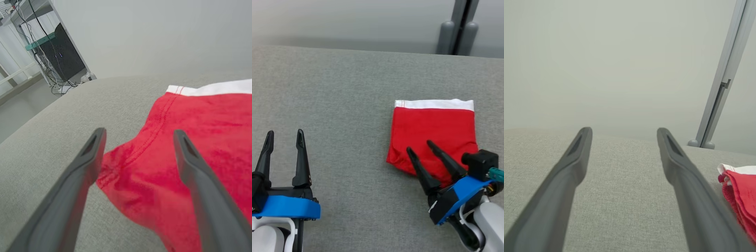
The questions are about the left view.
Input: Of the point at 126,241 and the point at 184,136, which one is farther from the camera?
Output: I'd go with the point at 126,241.
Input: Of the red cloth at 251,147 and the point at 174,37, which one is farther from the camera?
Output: I'd go with the point at 174,37.
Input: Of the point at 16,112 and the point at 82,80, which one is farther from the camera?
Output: I'd go with the point at 16,112.
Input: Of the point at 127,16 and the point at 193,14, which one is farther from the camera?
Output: I'd go with the point at 127,16.
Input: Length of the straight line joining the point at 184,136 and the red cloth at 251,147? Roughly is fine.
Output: approx 47mm
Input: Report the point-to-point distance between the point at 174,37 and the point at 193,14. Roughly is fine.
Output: About 103mm apart.
